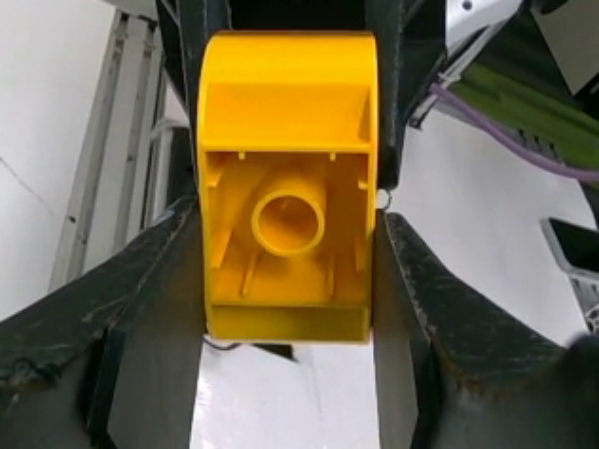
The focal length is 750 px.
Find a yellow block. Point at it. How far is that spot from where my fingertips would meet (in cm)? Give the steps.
Where the fingertips would meet: at (288, 224), depth: about 14.9 cm
Yellow block: at (287, 114), depth: about 13.1 cm
Forward = object depth - fingertip depth = 13.1 - 14.9 = -1.8 cm
Right of the fingertips: about 0.1 cm
Down from the fingertips: about -2.1 cm
Total distance = sqrt(forward^2 + right^2 + down^2) = sqrt((-1.8)^2 + 0.1^2 + (-2.1)^2) = 2.8 cm
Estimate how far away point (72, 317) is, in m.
0.088
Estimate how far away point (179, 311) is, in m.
0.113
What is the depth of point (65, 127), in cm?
60.8
